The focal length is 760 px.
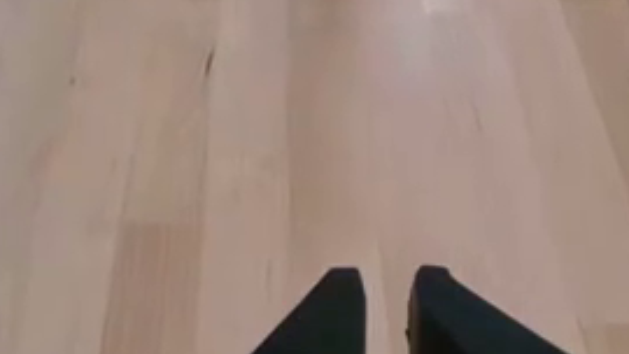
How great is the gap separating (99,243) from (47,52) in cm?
16.4

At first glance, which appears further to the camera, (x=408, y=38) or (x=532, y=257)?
(x=408, y=38)

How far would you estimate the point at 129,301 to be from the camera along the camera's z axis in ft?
1.26

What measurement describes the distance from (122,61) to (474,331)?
446 millimetres

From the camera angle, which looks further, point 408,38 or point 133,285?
point 408,38

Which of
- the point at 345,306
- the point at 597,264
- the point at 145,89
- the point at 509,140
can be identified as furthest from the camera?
the point at 145,89

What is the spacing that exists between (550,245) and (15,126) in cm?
32.0

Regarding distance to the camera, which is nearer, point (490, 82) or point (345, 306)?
point (345, 306)

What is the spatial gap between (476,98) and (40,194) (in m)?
0.26

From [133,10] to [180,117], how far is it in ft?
0.37

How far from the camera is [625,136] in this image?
0.44 meters

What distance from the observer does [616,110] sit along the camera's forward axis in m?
0.45

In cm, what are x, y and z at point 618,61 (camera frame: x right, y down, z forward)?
(19.3, -7.3, 48.0)

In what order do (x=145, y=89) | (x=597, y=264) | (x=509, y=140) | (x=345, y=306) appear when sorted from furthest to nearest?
(x=145, y=89)
(x=509, y=140)
(x=597, y=264)
(x=345, y=306)

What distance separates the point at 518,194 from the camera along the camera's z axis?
416 mm

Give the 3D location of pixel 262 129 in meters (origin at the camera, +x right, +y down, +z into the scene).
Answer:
(-0.031, -0.028, 0.454)

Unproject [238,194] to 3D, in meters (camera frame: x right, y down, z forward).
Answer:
(-0.042, 0.010, 0.424)

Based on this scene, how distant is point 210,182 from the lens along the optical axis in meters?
0.43

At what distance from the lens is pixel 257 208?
1.367 ft

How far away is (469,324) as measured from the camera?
0.08 meters

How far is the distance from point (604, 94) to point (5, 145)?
36.3 cm

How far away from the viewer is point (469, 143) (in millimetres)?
441

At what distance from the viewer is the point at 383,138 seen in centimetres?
44.5
